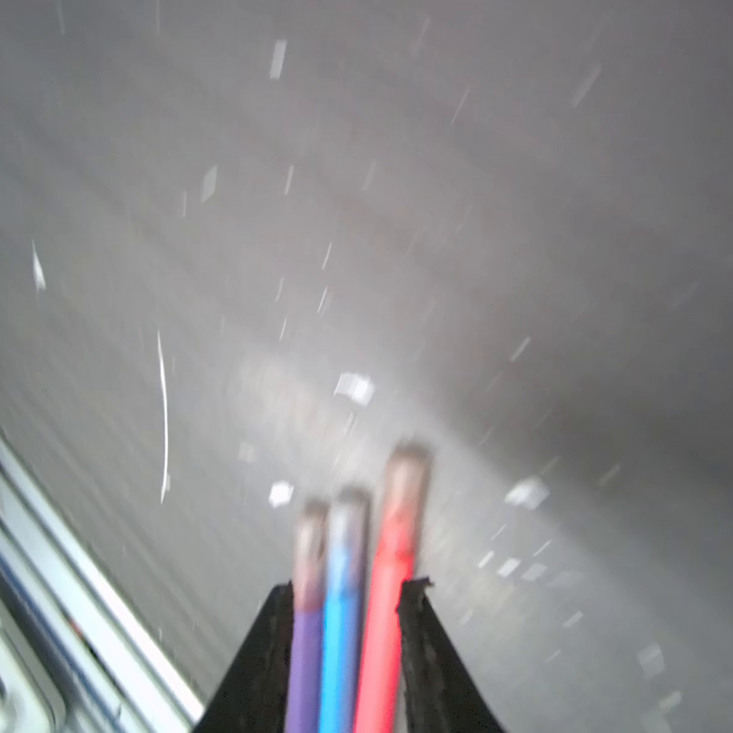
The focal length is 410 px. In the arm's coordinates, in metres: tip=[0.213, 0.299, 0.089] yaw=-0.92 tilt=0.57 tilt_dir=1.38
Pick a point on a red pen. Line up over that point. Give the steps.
Red pen: pixel (410, 464)
Spot straight below the gripper: (416, 501)
Error right in the picture ≈ -0.004 m
Error up in the picture ≈ 0.012 m
Picture right, in the arm's axes = (cos(yaw), sin(yaw)) = (cos(-0.92), sin(-0.92)) = (0.606, -0.796)
Picture up, in the arm's axes = (-sin(yaw), cos(yaw)) = (0.796, 0.606)
Move = error right × picture right + error up × picture up = -0.004 × (0.606, -0.796) + 0.012 × (0.796, 0.606) = (0.007, 0.010) m
Target = tip + move = (0.213, 0.299) + (0.007, 0.010) = (0.220, 0.309) m
Length of the move = √(0.007² + 0.010²) = 0.012 m
Lined up already (within 0.02 m)? 0.012 < 0.02, so yes
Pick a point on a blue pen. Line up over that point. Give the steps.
Blue pen: pixel (349, 507)
Spot straight below the gripper: (416, 501)
Error right in the picture ≈ -0.030 m
Error up in the picture ≈ -0.008 m
Picture right, in the arm's axes = (cos(yaw), sin(yaw)) = (cos(-0.92), sin(-0.92)) = (0.606, -0.796)
Picture up, in the arm's axes = (-sin(yaw), cos(yaw)) = (0.796, 0.606)
Move = error right × picture right + error up × picture up = -0.030 × (0.606, -0.796) + (-0.008) × (0.796, 0.606) = (-0.025, 0.019) m
Target = tip + move = (0.213, 0.299) + (-0.025, 0.019) = (0.188, 0.318) m
Length of the move = √((-0.025)² + 0.019²) = 0.031 m
Lined up already (within 0.02 m)? 0.031 ≥ 0.02, so no
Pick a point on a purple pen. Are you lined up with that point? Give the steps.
Purple pen: pixel (312, 523)
Spot straight below the gripper: (416, 501)
Error right in the picture ≈ -0.045 m
Error up in the picture ≈ -0.014 m
Picture right, in the arm's axes = (cos(yaw), sin(yaw)) = (cos(-0.92), sin(-0.92)) = (0.606, -0.796)
Picture up, in the arm's axes = (-sin(yaw), cos(yaw)) = (0.796, 0.606)
Move = error right × picture right + error up × picture up = -0.045 × (0.606, -0.796) + (-0.014) × (0.796, 0.606) = (-0.038, 0.027) m
Target = tip + move = (0.213, 0.299) + (-0.038, 0.027) = (0.175, 0.326) m
Length of the move = √((-0.038)² + 0.027²) = 0.047 m
Lined up (within 0.02 m)? 0.047 ≥ 0.02, so no
